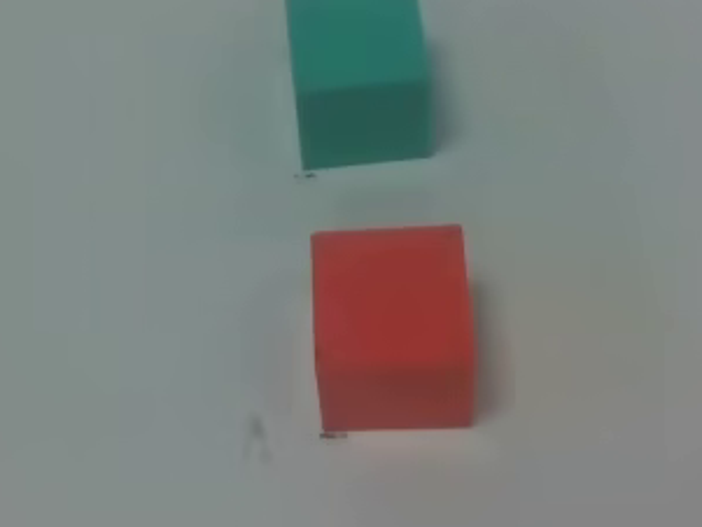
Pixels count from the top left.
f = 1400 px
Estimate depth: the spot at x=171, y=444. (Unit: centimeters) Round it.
37 cm
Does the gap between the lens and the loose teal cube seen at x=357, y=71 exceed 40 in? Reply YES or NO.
NO
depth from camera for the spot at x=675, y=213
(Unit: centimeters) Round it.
40 cm
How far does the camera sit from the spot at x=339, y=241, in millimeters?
360 mm
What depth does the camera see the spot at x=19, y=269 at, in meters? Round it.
0.40 m
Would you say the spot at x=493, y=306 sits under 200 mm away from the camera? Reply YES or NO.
NO
